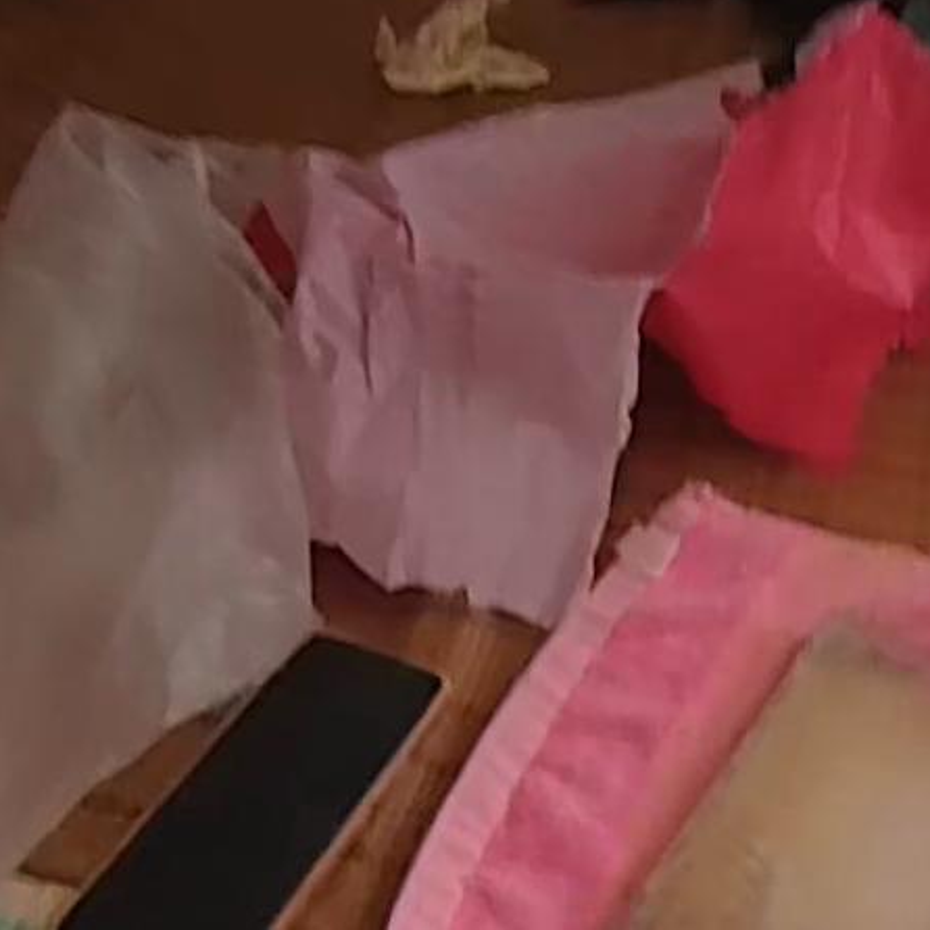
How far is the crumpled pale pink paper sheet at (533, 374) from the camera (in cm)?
69.5
